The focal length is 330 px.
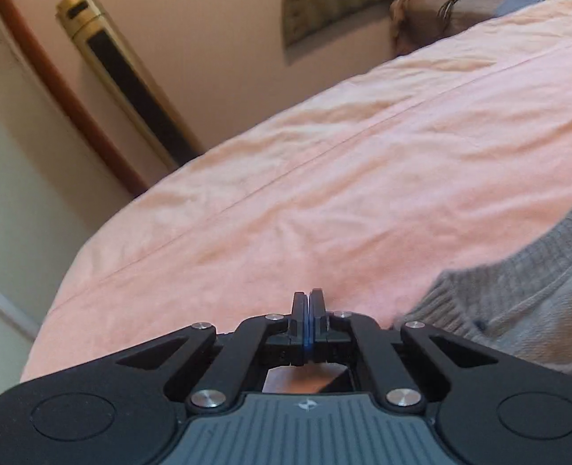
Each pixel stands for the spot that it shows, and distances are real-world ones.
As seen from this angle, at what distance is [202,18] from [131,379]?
1062 millimetres

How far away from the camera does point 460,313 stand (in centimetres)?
10.0

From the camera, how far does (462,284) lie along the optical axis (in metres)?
0.109

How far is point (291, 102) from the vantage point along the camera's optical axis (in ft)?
3.383

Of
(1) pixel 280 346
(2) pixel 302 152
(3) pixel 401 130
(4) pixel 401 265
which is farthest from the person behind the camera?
(2) pixel 302 152

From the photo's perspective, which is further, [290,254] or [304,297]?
[290,254]

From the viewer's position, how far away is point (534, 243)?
10.2 cm

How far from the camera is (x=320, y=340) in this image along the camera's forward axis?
0.102m

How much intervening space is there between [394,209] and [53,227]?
2.891 feet

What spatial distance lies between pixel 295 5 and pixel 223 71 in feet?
1.010

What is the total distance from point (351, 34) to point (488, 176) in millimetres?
985

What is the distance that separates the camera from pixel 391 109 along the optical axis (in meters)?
0.235

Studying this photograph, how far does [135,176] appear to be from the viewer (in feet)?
3.713

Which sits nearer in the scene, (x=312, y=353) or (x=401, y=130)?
(x=312, y=353)

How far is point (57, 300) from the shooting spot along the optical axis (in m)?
0.331

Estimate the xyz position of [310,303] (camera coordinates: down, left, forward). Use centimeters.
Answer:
(2.9, -1.0, 13.3)

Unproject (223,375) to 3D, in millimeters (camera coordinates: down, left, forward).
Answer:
(32, 14, 70)

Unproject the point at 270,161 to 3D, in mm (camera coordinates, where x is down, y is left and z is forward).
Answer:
(-60, 14, 278)

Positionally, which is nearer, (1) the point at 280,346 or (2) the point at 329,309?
(1) the point at 280,346

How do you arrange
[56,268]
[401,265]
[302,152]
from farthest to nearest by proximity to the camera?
[56,268], [302,152], [401,265]

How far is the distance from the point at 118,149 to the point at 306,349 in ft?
3.919

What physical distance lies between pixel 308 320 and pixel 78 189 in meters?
1.038

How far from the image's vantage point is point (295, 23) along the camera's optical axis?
2.877 ft
